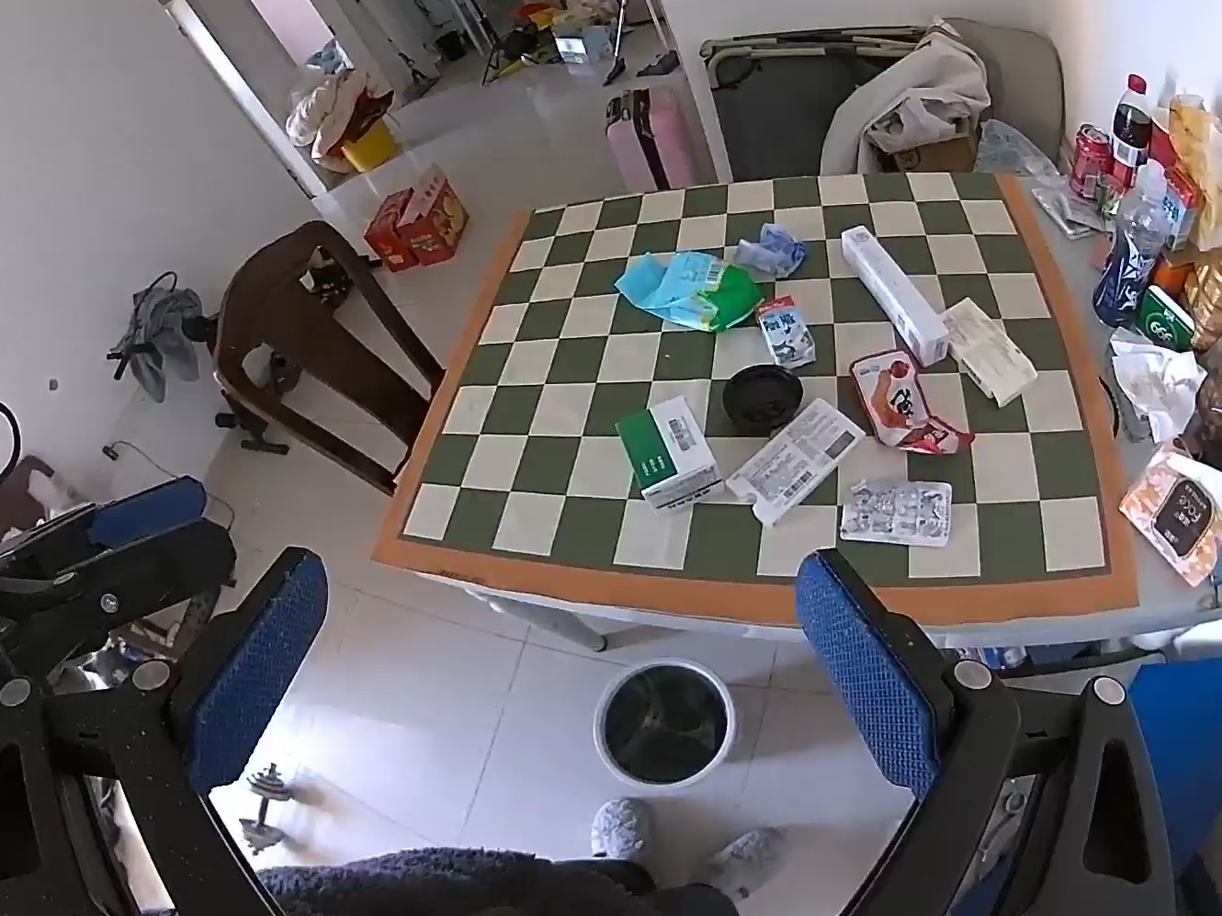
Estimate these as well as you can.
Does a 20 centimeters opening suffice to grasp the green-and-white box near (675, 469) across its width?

Yes

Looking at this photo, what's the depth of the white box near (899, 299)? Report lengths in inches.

22.4 inches

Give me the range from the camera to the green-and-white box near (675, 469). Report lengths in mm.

530 millimeters

